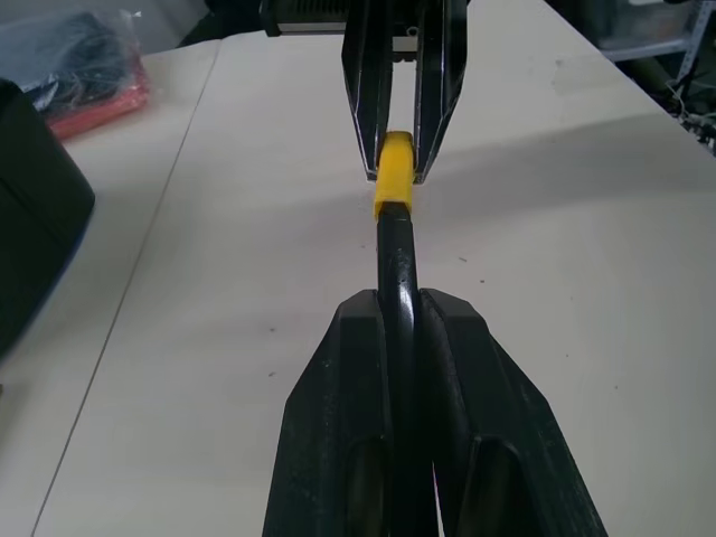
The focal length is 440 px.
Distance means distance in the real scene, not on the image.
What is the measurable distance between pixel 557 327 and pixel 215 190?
26.7 cm

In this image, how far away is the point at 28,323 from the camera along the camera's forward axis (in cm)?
28.1

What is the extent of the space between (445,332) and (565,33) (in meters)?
0.47

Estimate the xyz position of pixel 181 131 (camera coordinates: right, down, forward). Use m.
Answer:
(-0.171, -0.134, 0.428)

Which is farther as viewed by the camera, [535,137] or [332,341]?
[535,137]

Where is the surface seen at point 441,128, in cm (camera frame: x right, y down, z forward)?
(2.5, -4.2, 13.0)

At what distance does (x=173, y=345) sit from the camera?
0.842 feet

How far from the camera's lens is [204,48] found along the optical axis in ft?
1.86

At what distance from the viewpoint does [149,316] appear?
0.904ft

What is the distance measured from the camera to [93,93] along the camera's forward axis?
0.44m

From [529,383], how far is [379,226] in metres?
0.05

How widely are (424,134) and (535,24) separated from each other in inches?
16.53

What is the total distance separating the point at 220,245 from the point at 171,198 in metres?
0.09

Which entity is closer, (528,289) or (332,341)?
(332,341)

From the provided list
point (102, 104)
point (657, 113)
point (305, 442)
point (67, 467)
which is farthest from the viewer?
point (102, 104)

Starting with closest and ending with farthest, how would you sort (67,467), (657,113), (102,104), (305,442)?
(305,442) < (67,467) < (657,113) < (102,104)

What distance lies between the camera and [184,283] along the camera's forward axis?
0.947 feet

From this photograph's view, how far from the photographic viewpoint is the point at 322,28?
0.16 meters

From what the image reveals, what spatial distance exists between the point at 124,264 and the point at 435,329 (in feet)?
0.97

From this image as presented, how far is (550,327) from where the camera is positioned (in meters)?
0.22

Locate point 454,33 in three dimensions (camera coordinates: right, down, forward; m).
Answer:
(0.030, -0.073, 0.136)

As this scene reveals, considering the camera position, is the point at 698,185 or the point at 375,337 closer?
the point at 375,337

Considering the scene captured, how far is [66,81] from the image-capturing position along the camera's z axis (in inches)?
16.57
